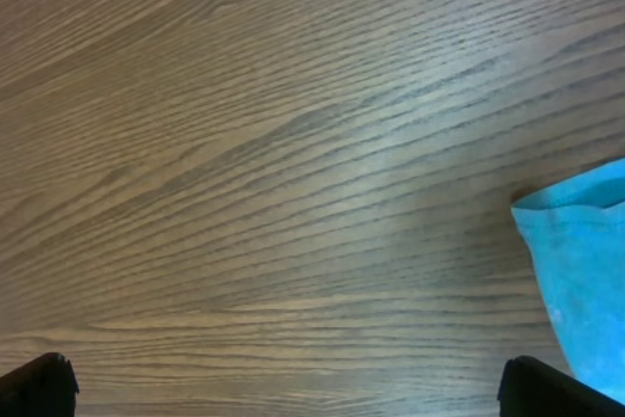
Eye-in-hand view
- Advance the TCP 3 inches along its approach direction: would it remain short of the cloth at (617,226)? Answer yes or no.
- yes
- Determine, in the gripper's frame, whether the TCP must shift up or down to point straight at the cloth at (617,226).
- down
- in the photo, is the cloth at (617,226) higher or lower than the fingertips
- higher
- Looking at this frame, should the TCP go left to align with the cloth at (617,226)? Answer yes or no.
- no
